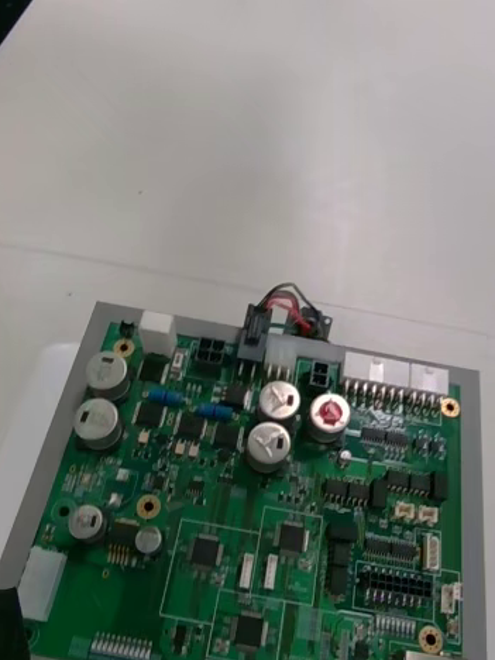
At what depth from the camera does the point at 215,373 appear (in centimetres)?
25.9

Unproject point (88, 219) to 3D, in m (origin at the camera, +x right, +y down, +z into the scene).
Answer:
(-0.138, -0.097, 0.491)

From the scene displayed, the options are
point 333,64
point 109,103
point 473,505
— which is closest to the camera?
point 473,505

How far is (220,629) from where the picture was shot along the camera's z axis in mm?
209

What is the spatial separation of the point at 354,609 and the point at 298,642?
2.5 cm

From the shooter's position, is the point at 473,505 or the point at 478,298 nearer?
the point at 473,505

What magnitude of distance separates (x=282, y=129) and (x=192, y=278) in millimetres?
215

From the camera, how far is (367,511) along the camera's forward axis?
23.2 cm

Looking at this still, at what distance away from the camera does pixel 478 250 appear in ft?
1.641

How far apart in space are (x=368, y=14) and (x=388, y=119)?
0.673ft

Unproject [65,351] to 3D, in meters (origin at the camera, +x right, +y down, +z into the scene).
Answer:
(-0.095, 0.012, 0.297)

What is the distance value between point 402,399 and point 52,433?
158 millimetres

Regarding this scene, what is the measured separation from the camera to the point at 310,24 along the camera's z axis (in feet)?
2.231

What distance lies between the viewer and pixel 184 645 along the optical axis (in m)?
0.205

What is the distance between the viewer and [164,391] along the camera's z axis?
25.2 cm

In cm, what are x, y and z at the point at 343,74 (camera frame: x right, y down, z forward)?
(11.0, -29.3, 63.1)

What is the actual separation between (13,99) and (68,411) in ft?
1.479

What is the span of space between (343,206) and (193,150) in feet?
0.516

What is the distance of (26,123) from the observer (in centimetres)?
55.4

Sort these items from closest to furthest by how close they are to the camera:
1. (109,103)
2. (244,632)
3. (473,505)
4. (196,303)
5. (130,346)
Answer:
1. (244,632)
2. (473,505)
3. (130,346)
4. (196,303)
5. (109,103)

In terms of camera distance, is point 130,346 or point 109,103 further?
point 109,103

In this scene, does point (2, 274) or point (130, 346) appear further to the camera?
point (2, 274)

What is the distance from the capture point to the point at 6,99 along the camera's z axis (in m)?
0.572
